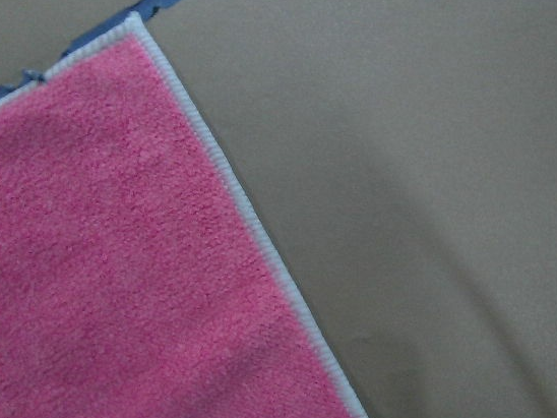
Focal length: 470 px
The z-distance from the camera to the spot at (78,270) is 20.3 cm.
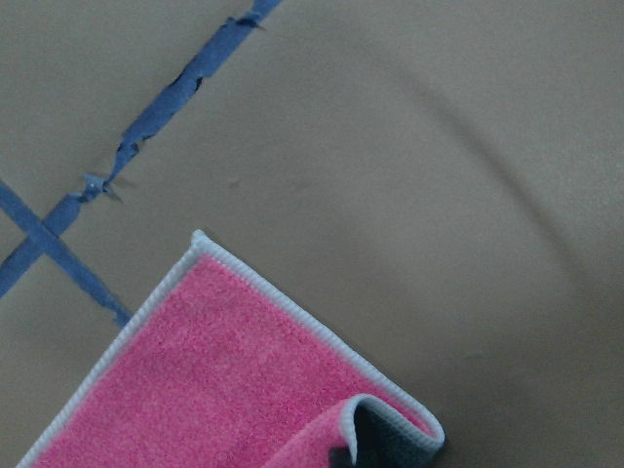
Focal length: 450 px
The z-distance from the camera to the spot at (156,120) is 18.9 cm.
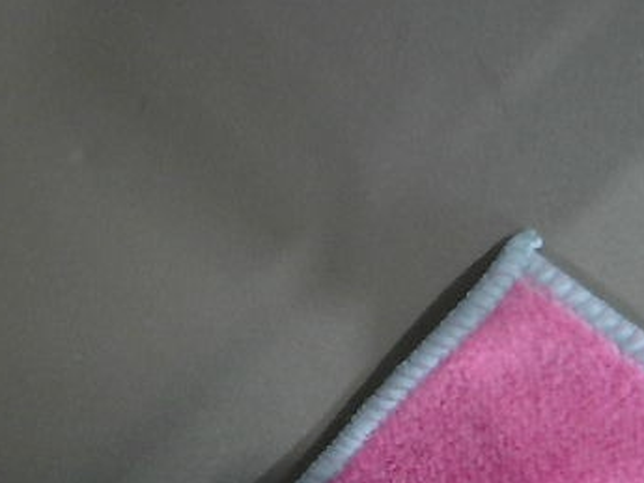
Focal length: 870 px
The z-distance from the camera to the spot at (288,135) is 18.1 cm.
